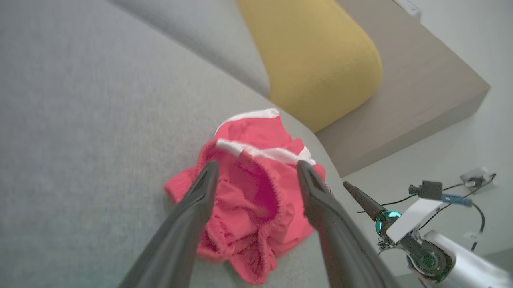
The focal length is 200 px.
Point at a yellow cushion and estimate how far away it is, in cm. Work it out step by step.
Location: (319, 55)
Endpoints: (266, 69), (367, 36)
Size in the image = sqrt((367 - 266)**2 + (69 - 36)**2) = 106 px
True size ~ 34.0 cm
Distance from the camera = focal length * true size / size in the image = 200 * 34.0 / 106 = 64.2 cm
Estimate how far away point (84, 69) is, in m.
0.16
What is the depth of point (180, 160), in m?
0.19
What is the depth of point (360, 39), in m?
0.60
